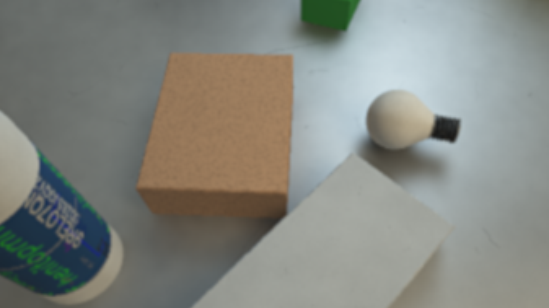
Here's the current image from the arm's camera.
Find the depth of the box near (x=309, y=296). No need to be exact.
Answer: Around 17 cm.
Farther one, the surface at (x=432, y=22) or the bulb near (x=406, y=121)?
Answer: The surface at (x=432, y=22) is further.
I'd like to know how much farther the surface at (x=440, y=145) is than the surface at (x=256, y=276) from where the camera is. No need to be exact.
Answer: Close to 6 cm.
